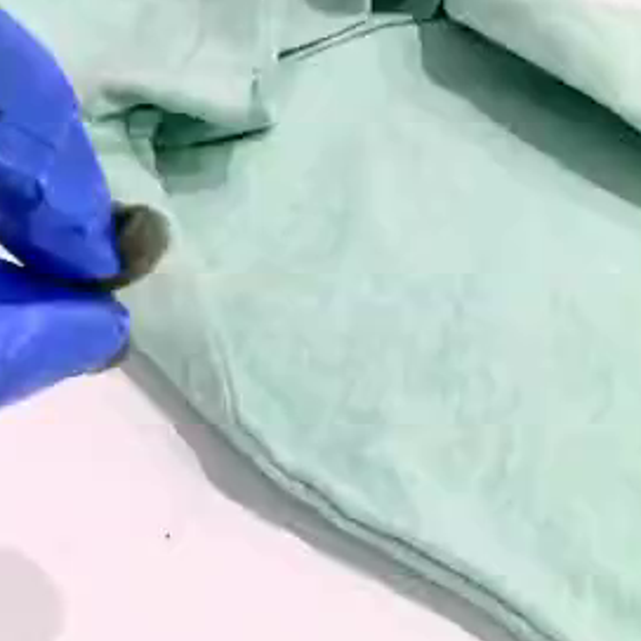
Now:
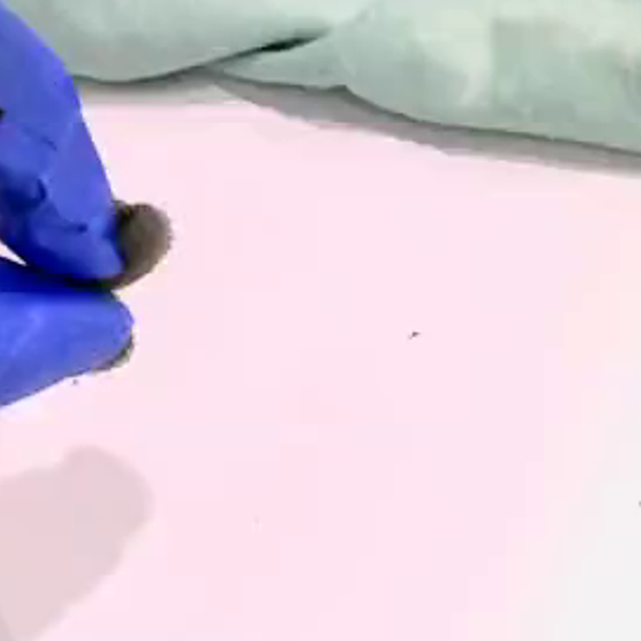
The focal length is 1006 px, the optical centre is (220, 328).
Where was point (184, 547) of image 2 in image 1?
[343, 601]
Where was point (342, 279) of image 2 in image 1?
[504, 334]
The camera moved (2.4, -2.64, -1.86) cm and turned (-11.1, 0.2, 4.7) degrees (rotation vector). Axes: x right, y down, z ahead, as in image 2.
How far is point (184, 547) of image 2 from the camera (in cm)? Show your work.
Match in image 1: (343, 601)
Lens distortion: too large to triangulate
Depth by eye ≈ 16.1 cm
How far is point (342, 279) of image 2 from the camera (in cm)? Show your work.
Match in image 1: (504, 334)
Lens distortion: small
With the camera's turn undone = (504, 334) rotated by (11.1, -0.2, -4.7) degrees = (497, 113)
Shift in y = 113 - 279 = -166 px
Pixels from centre = 113 - 328 = -215 px
Depth = (focal length × move down - pixels from centre × move ahead) / shift = (1006 × (-2.64) - (-215) × (-1.86)) / (-166) = (-2655.84 - 399.9) / (-166) = -3055.74 / (-166) = 18.4 cm
